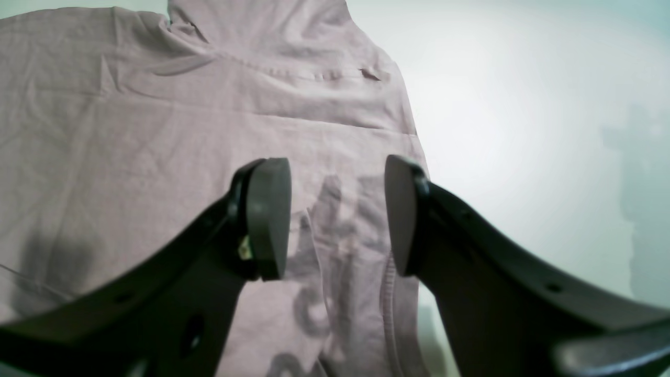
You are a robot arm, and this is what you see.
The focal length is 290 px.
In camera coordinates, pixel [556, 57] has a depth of 32.1 cm.
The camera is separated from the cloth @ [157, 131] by 26.4 cm.
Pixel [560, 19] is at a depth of 33.0 cm.
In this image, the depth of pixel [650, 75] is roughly 33.0 cm.
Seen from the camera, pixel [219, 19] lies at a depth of 28.8 cm.
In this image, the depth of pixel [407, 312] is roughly 26.1 cm.
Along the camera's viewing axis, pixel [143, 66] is 27.2 cm out.
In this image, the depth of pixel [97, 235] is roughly 24.6 cm.
